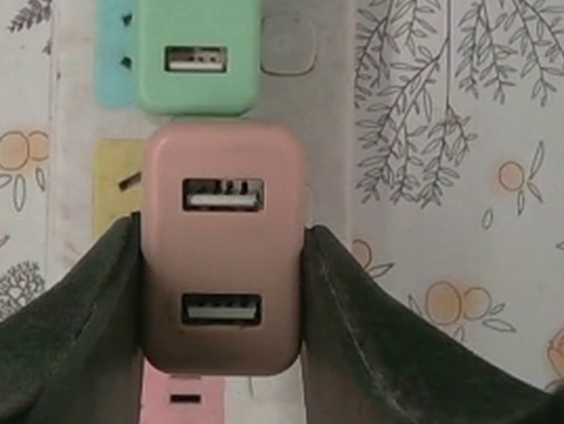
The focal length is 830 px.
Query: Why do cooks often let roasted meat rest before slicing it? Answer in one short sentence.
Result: Resting helps the meat keep more of its juices when it is cut.
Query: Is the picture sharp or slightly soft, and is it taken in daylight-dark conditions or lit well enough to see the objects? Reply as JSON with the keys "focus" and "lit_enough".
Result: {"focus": "slightly soft", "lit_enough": true}
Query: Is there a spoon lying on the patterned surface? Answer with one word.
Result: No
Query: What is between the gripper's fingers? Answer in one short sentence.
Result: A pink plug with two USB ports is between the fingers.
Query: Would a 1.3 cm slot accommodate the pink plug at 221,234 widthwise? Answer yes or no.
Result: no
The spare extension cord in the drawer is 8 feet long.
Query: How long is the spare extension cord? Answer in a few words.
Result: 8 feet long
Query: Could you check which is nearer to the camera, the pink plug at 221,234 or the green plug at 200,13?
Result: the pink plug
